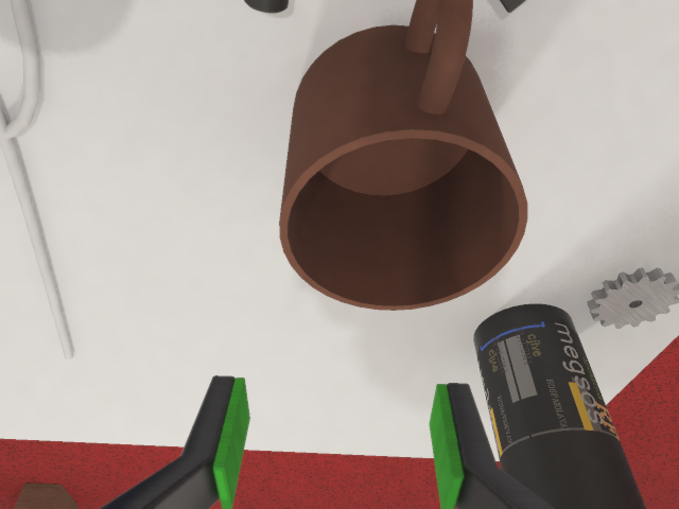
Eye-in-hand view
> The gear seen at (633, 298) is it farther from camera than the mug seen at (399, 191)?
yes
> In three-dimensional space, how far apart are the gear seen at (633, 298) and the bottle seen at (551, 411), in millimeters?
My estimate is 98 mm.
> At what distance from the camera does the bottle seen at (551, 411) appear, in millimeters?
Close to 285 mm.
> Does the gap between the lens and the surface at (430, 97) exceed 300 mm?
no
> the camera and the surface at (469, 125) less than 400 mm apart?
yes
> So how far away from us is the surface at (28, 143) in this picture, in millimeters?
246 mm, roughly.
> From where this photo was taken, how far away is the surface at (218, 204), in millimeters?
I'd say 274 mm.
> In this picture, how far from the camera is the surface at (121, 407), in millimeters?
The camera is 443 mm from the surface at (121, 407).
